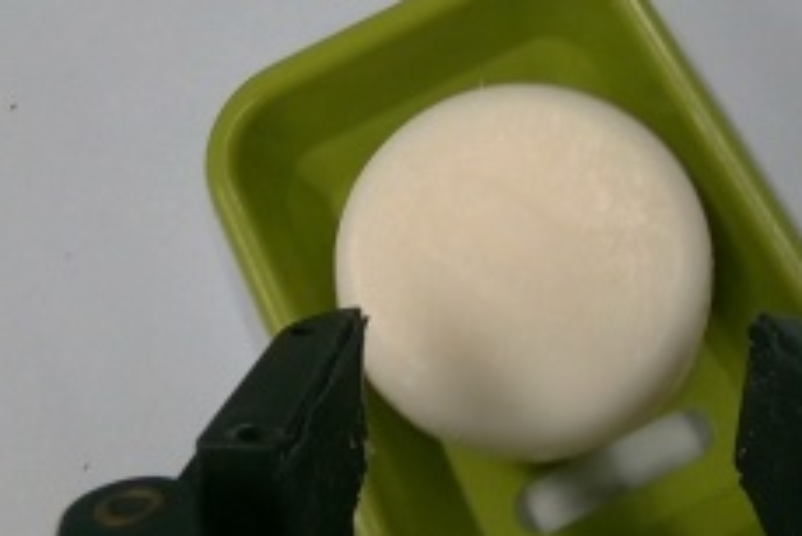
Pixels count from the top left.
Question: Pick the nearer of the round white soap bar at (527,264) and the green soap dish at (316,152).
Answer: The round white soap bar, I think.

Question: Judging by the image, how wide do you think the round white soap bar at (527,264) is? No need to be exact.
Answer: 0.06 m or so.

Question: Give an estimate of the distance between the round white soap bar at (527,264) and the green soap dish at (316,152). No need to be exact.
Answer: My estimate is 0.07 m.

